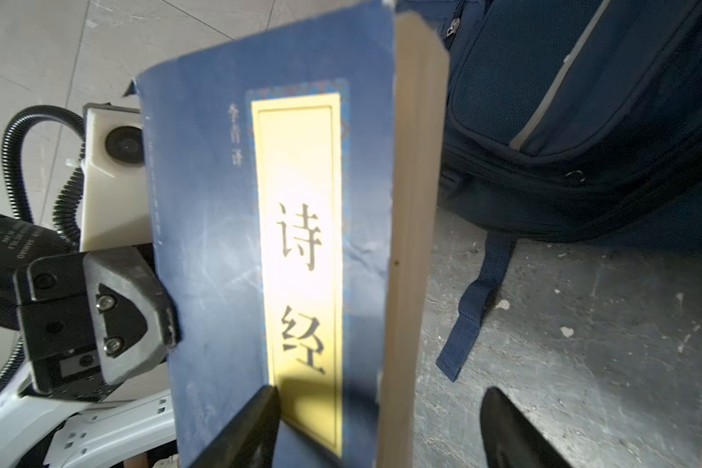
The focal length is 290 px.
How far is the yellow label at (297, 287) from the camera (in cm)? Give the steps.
Actual span: about 8.9 cm
Opposite edges: (295, 97), (300, 430)
Span in the image = sqrt((300 - 295)^2 + (430 - 97)^2) = 333 px
Depth = focal length * actual span / span in the image = 290 * 8.9 / 333 = 7.8 cm
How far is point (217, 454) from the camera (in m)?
0.065
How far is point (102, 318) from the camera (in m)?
0.150
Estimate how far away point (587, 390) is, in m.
0.194
